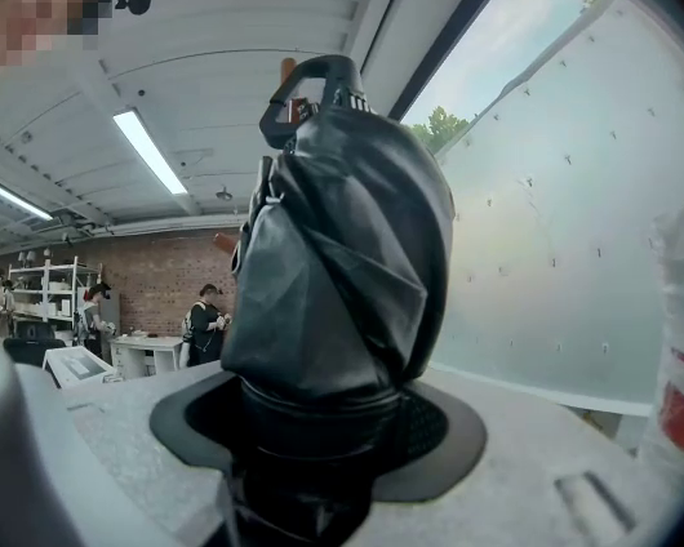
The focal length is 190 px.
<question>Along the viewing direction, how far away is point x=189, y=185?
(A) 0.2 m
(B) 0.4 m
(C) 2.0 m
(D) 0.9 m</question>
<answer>C</answer>
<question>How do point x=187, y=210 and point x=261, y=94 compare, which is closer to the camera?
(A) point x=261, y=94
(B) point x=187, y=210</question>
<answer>A</answer>
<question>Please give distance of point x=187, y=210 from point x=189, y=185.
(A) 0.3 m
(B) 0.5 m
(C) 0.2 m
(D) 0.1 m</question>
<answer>B</answer>
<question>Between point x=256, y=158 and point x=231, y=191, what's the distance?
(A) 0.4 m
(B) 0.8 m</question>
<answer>B</answer>
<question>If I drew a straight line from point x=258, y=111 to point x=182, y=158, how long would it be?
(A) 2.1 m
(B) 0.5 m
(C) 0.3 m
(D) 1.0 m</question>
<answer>D</answer>
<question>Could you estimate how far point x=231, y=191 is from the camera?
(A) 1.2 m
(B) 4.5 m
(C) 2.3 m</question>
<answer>C</answer>
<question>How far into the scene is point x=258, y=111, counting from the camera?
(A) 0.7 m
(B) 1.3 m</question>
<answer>B</answer>
